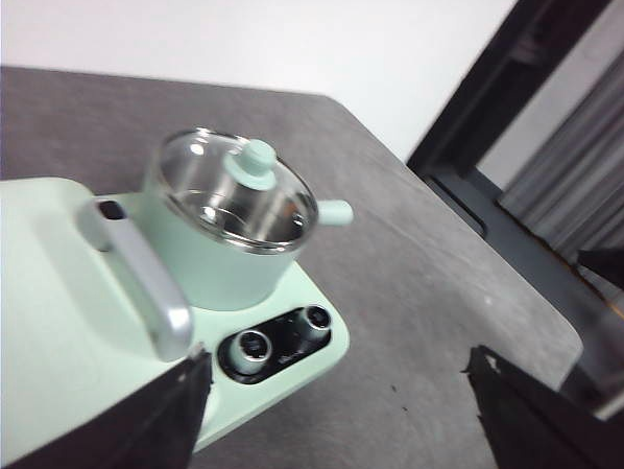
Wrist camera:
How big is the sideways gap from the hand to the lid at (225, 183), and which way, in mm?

left: 109 mm

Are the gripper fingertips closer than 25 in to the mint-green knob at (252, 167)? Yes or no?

yes

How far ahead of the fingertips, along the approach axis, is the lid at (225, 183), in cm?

~32.9 cm

